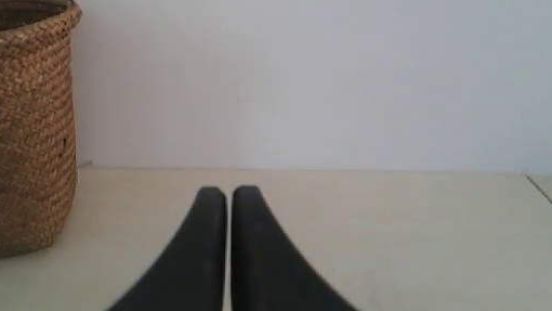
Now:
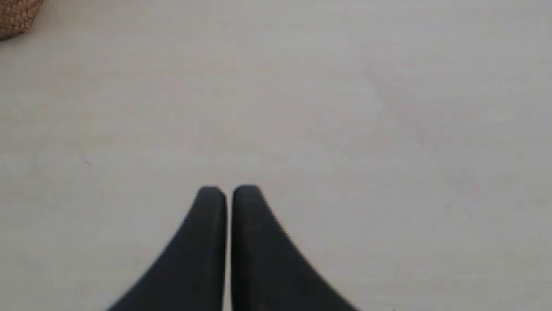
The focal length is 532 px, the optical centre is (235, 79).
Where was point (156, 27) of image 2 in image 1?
hidden
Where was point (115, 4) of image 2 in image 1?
[135, 213]
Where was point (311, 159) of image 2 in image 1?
out of view
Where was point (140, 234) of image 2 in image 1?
out of view
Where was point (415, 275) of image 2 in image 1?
out of view
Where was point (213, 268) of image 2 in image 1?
on the gripper
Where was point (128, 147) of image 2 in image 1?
out of view
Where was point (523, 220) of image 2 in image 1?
out of view
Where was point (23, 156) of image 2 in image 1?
out of view
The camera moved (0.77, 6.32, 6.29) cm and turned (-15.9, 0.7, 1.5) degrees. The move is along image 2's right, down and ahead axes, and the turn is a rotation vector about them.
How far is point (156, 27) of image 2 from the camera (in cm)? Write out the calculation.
In image 1: hidden, so can't triangulate
Depth: about 53.4 cm
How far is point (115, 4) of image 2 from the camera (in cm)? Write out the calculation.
In image 1: (135, 213)
Lens distortion: small
With the camera's turn undone = (135, 213) rotated by (15.9, -0.7, -1.5) degrees = (133, 65)
Shift in y = 65 - 4 = 61 px
Pixels from centre = 65 - 79 = -14 px
Depth = (focal length * move down - pixels from centre * move ahead) / shift = (532 * 6.32 - (-14) * 6.29) / 61 = (3362.24 - (-88.06)) / 61 = 3450.3 / 61 = 56.6 cm
